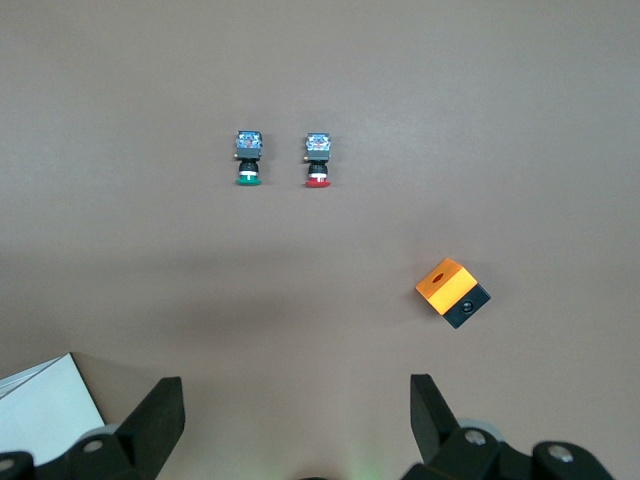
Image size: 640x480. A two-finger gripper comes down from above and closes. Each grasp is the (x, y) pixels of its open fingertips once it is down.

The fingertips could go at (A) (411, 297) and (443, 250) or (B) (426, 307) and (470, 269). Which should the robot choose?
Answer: B

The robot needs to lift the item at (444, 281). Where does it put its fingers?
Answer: [[431, 312], [474, 273]]

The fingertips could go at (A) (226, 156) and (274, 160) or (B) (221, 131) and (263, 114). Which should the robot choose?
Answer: A

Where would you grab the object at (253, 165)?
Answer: [[232, 157], [268, 159]]

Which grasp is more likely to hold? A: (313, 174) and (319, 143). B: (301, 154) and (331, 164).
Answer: B

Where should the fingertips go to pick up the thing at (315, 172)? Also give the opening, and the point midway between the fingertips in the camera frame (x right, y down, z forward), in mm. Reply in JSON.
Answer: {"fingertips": [[302, 161], [334, 161]], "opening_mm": 50, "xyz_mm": [-6, -125, 605]}

